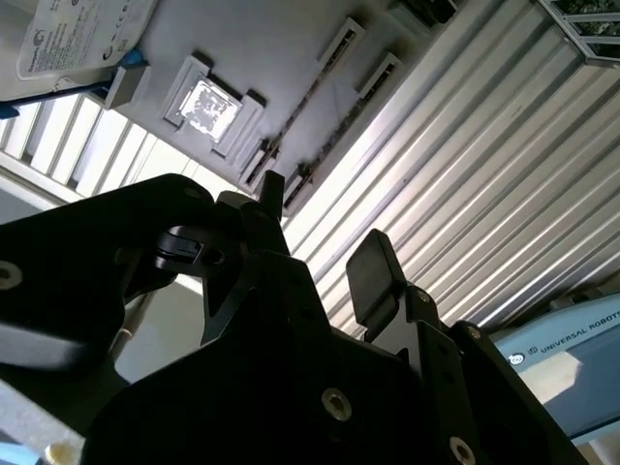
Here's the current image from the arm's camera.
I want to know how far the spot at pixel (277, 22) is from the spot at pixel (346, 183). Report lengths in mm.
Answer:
roughly 137 millimetres
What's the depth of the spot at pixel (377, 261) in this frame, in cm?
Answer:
roughly 14.0 centimetres
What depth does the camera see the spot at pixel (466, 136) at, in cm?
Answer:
roughly 31.5 centimetres
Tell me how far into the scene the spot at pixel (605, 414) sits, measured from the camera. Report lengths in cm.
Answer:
roughly 44.0 centimetres
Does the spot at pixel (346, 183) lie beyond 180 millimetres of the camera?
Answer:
yes
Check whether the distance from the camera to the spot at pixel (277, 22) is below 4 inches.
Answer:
no
